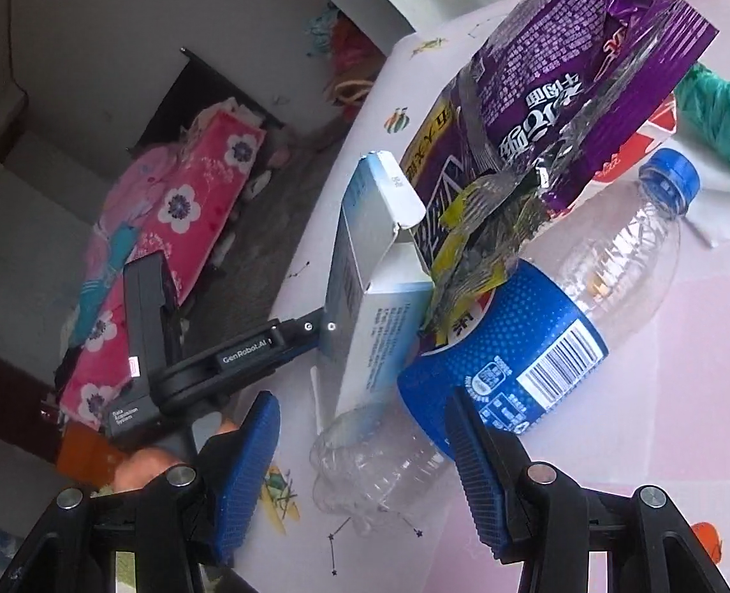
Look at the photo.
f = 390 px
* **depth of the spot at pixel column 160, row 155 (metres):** 2.3
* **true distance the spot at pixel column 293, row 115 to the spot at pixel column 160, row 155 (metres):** 1.0
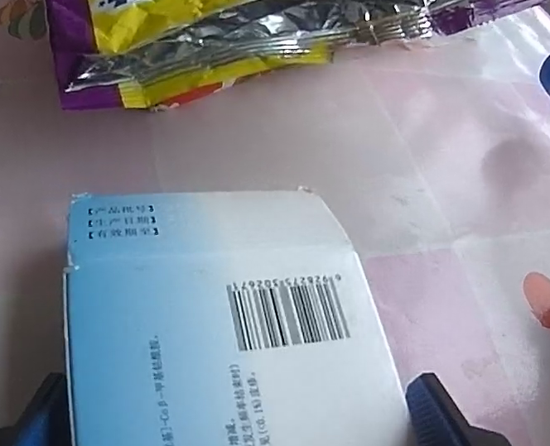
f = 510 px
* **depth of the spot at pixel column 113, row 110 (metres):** 0.2
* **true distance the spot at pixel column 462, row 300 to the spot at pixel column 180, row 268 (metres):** 0.1
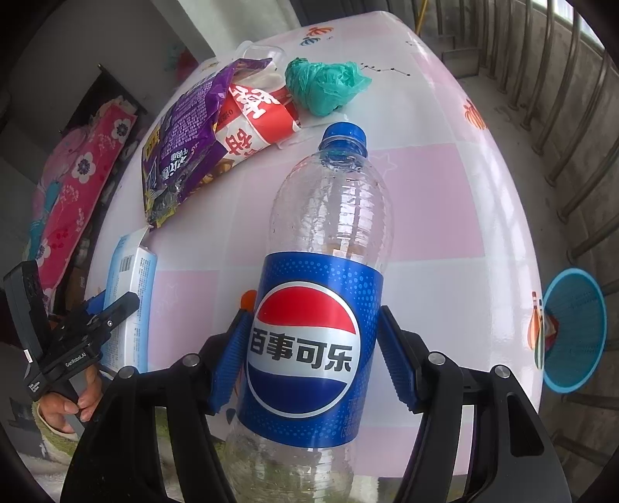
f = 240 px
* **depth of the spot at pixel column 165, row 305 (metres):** 0.2
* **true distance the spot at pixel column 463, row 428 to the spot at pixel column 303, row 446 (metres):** 0.1
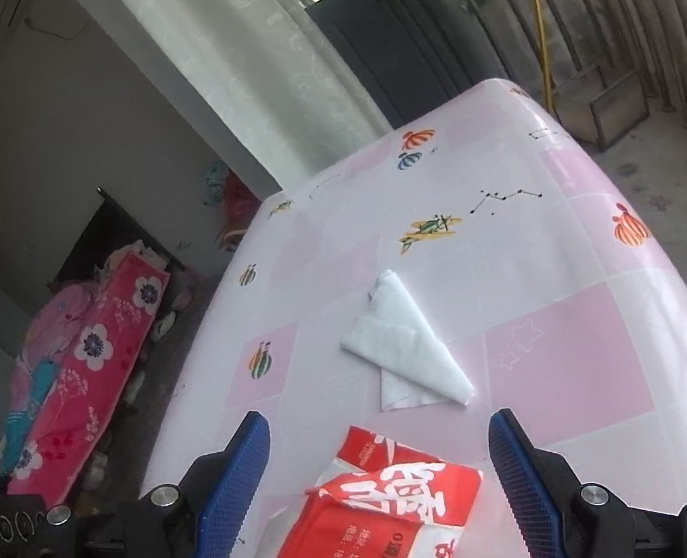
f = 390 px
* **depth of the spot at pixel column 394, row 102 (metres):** 1.0
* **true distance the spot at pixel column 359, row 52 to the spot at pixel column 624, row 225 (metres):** 0.9
